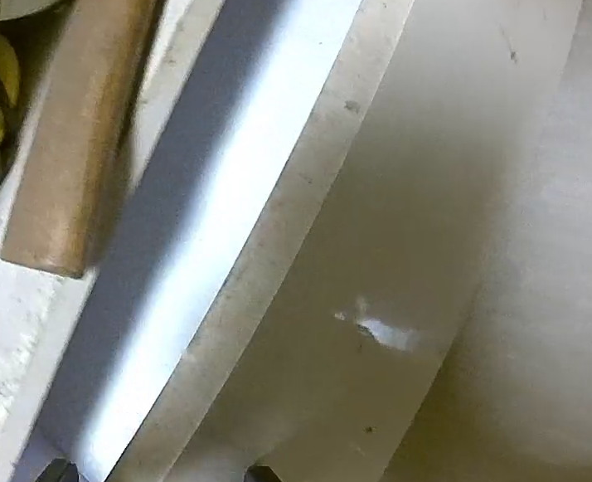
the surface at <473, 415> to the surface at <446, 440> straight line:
1.9 centimeters
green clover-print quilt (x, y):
green clover-print quilt not visible
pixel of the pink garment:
can't see any pink garment
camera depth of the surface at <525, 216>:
30.2 centimeters
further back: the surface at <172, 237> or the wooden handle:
the surface at <172, 237>
